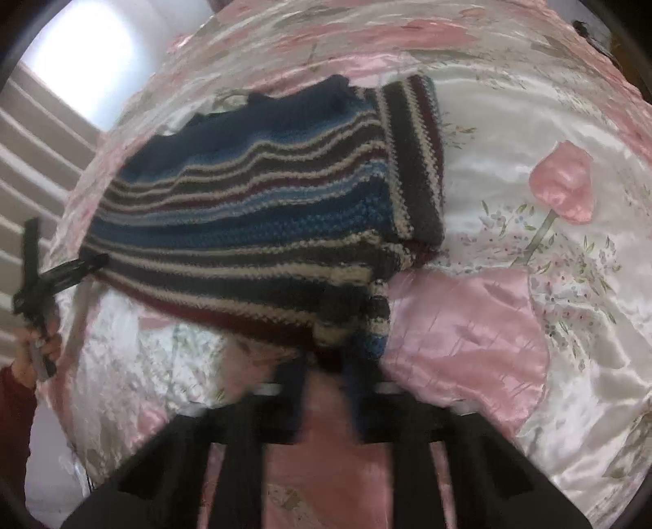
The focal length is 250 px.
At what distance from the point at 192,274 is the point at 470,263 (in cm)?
20.0

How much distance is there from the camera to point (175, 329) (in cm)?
19.8

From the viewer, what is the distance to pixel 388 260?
5.13 inches

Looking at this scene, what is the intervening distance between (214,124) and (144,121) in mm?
426

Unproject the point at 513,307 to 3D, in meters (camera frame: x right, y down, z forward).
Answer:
(0.100, 0.015, 0.105)

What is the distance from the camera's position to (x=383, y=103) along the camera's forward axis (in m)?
0.174

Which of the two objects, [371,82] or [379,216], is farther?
[371,82]

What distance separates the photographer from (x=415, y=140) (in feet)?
0.490

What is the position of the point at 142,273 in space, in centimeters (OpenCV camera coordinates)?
(-19.7, -0.5, 21.8)

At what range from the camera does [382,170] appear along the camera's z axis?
0.147m

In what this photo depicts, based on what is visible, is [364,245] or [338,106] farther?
[338,106]

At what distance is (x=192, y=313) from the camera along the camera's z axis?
172 mm

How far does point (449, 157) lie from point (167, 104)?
2.080 feet

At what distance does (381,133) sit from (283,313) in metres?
0.146

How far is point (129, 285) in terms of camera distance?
224mm

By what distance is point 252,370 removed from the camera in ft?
0.523
